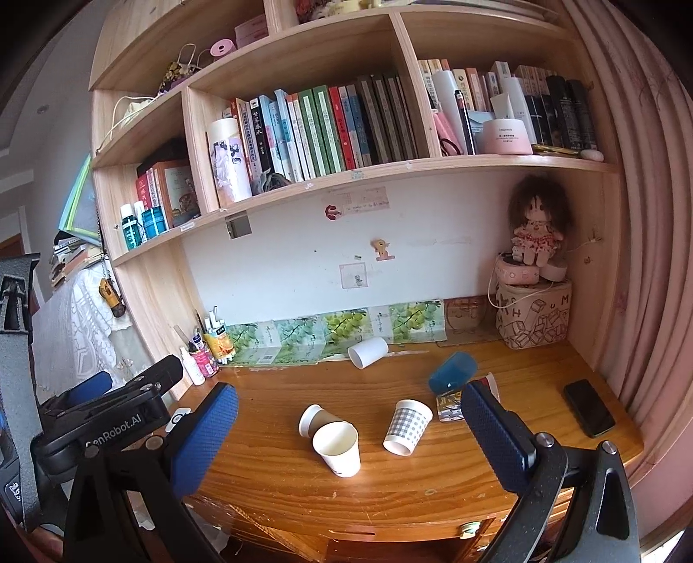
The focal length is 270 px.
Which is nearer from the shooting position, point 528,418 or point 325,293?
point 528,418

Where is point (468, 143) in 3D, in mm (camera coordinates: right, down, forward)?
(175, -241, 316)

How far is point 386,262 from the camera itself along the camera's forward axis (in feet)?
2.281

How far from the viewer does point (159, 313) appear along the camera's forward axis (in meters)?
0.641

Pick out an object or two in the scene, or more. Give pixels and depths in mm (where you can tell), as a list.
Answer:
- red-patterned cup [451,404]: 427 mm
- plain white cup [367,352]: 658 mm
- blue cup [453,373]: 506 mm
- brown cup [319,419]
- grey checked cup [407,427]: 404 mm
- black phone [589,406]

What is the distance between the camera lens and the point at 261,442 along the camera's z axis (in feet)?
1.607

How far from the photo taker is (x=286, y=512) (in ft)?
1.086

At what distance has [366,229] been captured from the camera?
2.184 ft

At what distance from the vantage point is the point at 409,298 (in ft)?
2.379

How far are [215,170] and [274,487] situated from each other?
57.3cm

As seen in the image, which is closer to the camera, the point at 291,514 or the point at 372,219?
the point at 291,514

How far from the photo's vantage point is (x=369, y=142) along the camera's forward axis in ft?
1.477

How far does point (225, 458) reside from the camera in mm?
450

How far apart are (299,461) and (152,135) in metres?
0.806

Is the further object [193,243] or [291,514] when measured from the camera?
[193,243]

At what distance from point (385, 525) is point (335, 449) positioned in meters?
0.152

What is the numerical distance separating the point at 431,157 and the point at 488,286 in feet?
1.558

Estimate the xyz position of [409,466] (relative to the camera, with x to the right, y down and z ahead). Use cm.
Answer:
(9.9, 27.0, 38.5)
